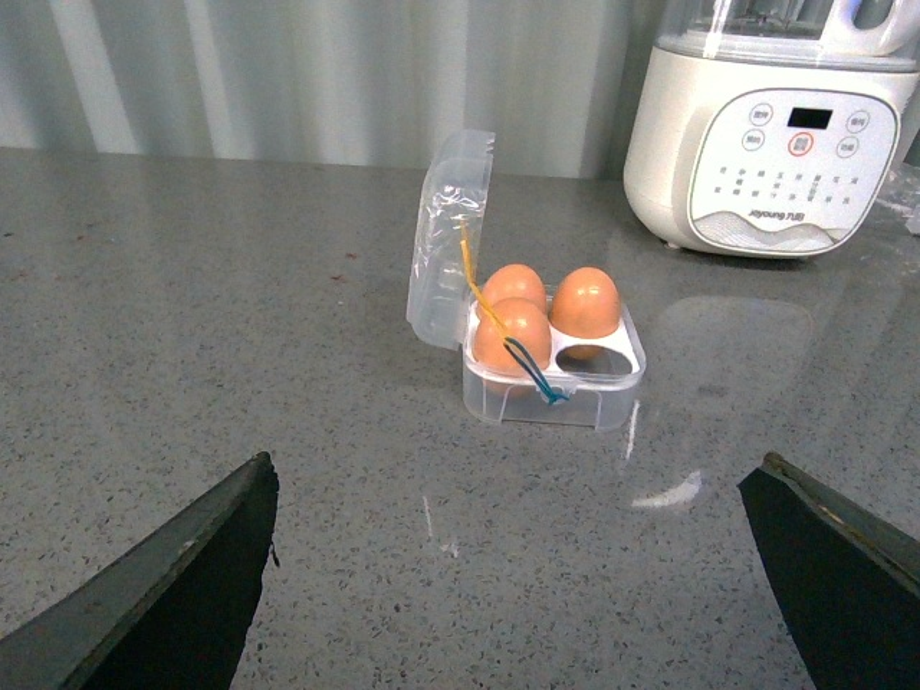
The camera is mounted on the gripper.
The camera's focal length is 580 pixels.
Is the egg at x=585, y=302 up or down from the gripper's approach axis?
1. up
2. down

2

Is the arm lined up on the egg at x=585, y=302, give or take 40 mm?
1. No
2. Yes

1

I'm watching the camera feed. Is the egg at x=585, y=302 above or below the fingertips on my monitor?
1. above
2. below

1

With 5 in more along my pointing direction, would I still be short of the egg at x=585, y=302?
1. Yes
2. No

1

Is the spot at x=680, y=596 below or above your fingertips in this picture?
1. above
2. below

2

